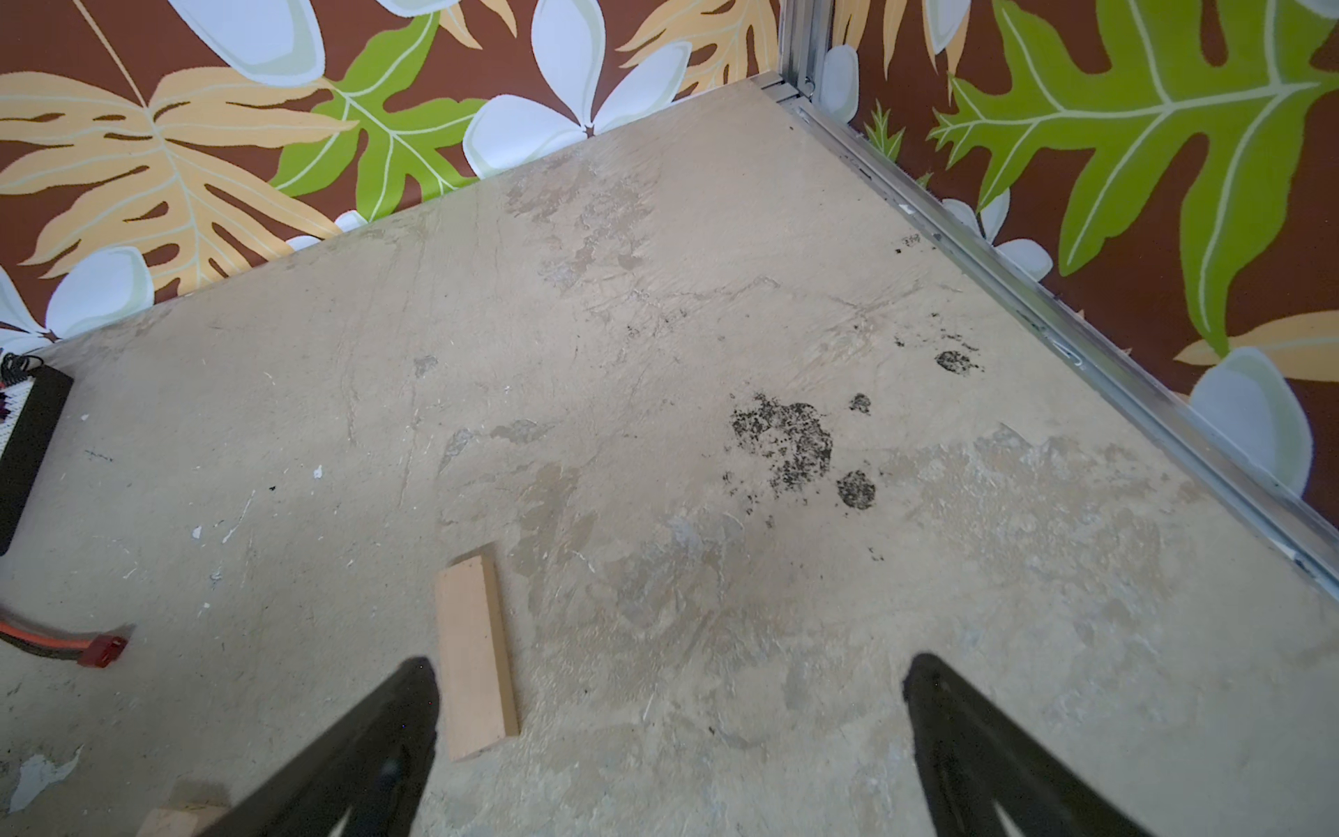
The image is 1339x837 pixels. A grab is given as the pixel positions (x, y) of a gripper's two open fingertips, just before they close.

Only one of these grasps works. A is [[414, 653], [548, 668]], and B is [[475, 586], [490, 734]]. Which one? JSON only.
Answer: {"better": "A", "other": "too_narrow"}

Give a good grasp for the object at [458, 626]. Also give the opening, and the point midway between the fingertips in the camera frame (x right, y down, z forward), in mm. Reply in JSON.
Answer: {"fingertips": [[431, 672], [528, 631]], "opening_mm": 47, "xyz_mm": [-87, 102, 217]}

